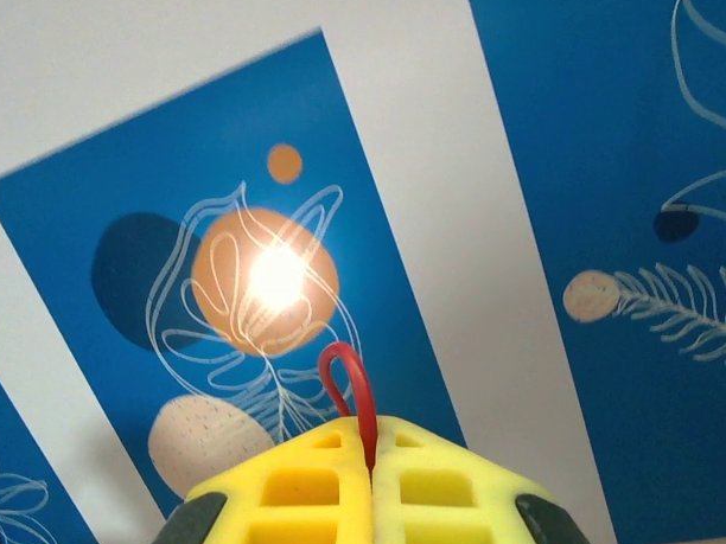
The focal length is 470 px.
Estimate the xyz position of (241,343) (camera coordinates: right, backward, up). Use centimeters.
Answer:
(-13.4, -51.3, -7.9)

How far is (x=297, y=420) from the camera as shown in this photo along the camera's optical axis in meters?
0.531

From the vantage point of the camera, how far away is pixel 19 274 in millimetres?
535

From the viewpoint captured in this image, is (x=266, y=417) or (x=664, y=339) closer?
(x=664, y=339)

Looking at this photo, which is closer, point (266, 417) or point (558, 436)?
point (558, 436)

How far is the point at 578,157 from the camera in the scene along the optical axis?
1.317ft

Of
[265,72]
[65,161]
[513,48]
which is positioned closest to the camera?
[513,48]

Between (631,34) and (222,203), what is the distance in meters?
0.388

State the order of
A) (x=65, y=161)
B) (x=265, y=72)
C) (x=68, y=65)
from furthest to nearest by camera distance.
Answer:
(x=65, y=161) → (x=68, y=65) → (x=265, y=72)

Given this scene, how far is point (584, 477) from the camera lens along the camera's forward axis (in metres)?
0.493

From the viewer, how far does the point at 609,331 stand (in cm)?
44.2

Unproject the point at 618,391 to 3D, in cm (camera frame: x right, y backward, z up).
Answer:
(25.4, -45.8, -11.9)

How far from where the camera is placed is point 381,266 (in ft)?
1.510

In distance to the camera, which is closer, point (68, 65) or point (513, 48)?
point (513, 48)

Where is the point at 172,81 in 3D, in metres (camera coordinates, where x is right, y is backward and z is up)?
(-0.181, -0.442, 0.182)

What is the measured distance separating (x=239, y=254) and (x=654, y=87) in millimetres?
403

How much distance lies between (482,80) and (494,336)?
0.782ft

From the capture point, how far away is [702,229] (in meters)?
0.402

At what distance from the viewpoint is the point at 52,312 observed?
0.543 m

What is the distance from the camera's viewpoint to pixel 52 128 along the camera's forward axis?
476 millimetres

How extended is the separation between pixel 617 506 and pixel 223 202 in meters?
0.529

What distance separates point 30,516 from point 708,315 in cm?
87.8

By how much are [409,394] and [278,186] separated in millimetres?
255
